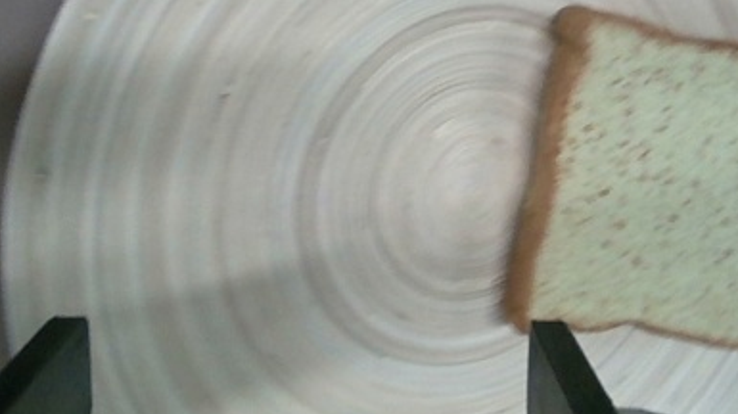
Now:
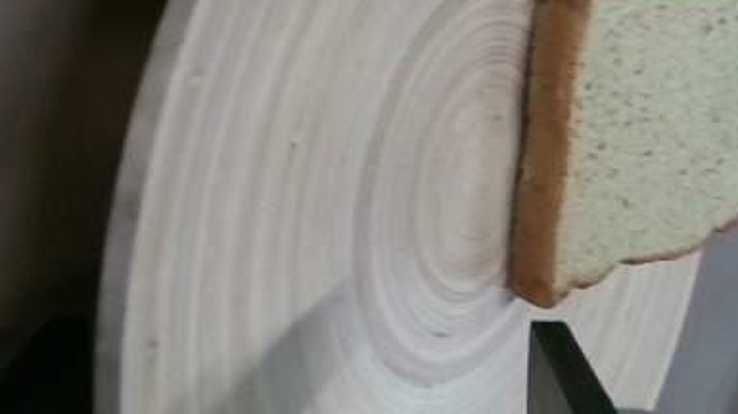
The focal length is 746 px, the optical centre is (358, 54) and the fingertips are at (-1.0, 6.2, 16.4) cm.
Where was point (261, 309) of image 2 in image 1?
[179, 211]
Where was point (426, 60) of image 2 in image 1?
[397, 66]
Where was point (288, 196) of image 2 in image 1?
[217, 131]
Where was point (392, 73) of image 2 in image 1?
[350, 68]
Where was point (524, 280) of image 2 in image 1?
[510, 303]
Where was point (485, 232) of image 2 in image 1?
[474, 245]
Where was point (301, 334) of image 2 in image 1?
[227, 254]
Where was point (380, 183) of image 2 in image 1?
[333, 156]
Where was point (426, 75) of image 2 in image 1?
[397, 80]
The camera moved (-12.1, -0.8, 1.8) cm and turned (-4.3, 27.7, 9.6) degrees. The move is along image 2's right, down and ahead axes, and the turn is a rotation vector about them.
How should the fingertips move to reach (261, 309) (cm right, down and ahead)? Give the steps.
Same point in image 1: (179, 211)
Lens distortion: small
Corrected for the turn = (179, 211) rotated by (4.3, -27.7, -9.6) degrees = (-248, 258)
Parallax in x = -248 - 261 = -509 px
Pixels from centre = -248 - 358 = -606 px
Depth = (focal length * move right - pixels from centre * move ahead) / parallax = (746 * (-12.1) - (-606) * 1.8) / (-509) = (-9026.6 - (-1090.8)) / (-509) = -7935.8 / (-509) = 15.6 cm
Right of the camera = (x - centre x) * depth / focal length = (261 - 358) * 15.6 / 746 = -2.0 cm
Down from the camera = (y - centre y) * depth / focal length = (309 - 54) * 15.6 / 746 = 5.3 cm
Offset = (right, down, depth) - fingertips = (-2.0, 5.3, 15.6) - (-1.0, 6.2, 16.4) = (-1.0, -0.9, -0.8) cm
Would the fingertips close on that exact spot? yes
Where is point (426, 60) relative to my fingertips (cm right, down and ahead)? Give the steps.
Same point in image 1: (397, 66)
Lens distortion: small
Corrected for the turn = (397, 66) rotated by (4.3, -27.7, -9.6) degrees = (13, 33)
Parallax in x = 13 - 426 = -413 px
Pixels from centre = 13 - 358 = -345 px
Depth = (focal length * move right - pixels from centre * move ahead) / parallax = (746 * (-12.1) - (-345) * 1.8) / (-413) = (-9026.6 - (-621)) / (-413) = -8405.6 / (-413) = 20.4 cm
Right of the camera = (x - centre x) * depth / focal length = (426 - 358) * 20.4 / 746 = 1.9 cm
Down from the camera = (y - centre y) * depth / focal length = (60 - 54) * 20.4 / 746 = 0.2 cm
Offset = (right, down, depth) - fingertips = (1.9, 0.2, 20.4) - (-1.0, 6.2, 16.4) = (2.9, -6.0, 4.0) cm
Would the fingertips close on that exact spot? no
